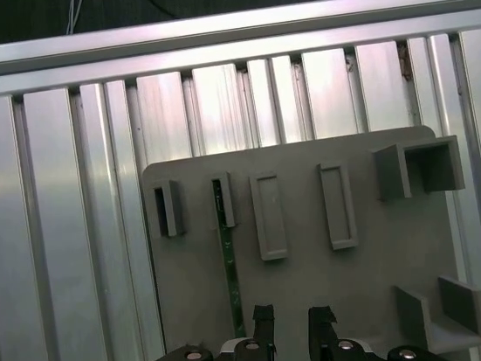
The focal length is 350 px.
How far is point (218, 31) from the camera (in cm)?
24.7
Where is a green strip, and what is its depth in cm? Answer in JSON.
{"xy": [225, 235], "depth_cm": 22.3}
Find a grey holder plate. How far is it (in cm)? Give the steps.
Position in the image: (325, 236)
Edge pixels: (158, 287), (452, 246)
Apparent size = sqrt((452 - 158)^2 + (287 - 246)^2) = 297 px
Actual size ≈ 20.6 cm
Depth = focal length * actual size / apparent size = 350 * 20.6 / 297 = 24.3 cm
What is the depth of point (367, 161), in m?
0.24
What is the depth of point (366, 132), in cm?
24.3
